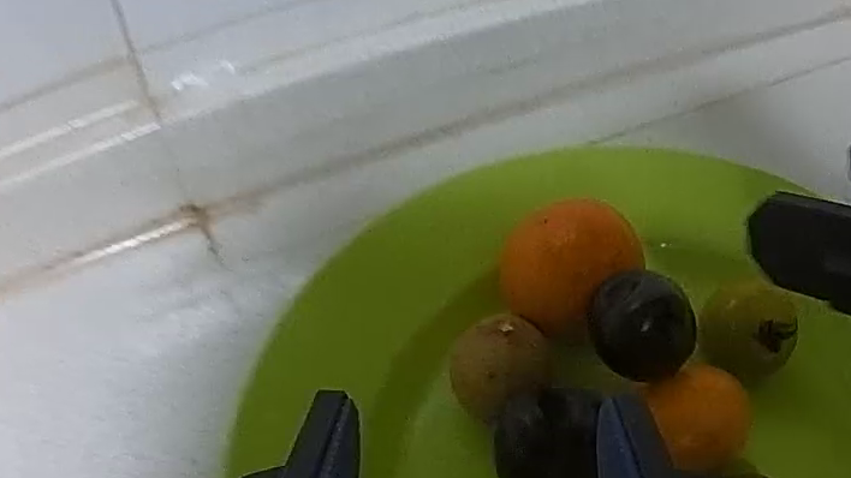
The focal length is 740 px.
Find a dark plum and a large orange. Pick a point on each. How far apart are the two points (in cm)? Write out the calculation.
Dark plum: at (641, 326), depth ≈ 16.5 cm
Large orange: at (569, 260), depth ≈ 19.1 cm
Difference in the image plane ≈ 2.0 cm
Depth difference = 19.1 − 16.5 = 2.6 cm
Straight-line distance = √(difference in the image plane² + depth difference²) = √(2.0² + 2.6²) = 3.3 cm
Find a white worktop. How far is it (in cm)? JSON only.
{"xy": [7, 443], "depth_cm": 19.0}
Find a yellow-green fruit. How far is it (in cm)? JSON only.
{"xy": [749, 329], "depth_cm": 18.7}
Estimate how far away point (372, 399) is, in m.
0.190
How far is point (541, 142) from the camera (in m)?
0.276
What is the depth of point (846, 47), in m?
0.320
